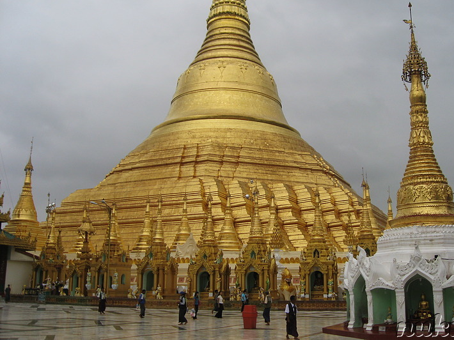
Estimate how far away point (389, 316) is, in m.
12.305
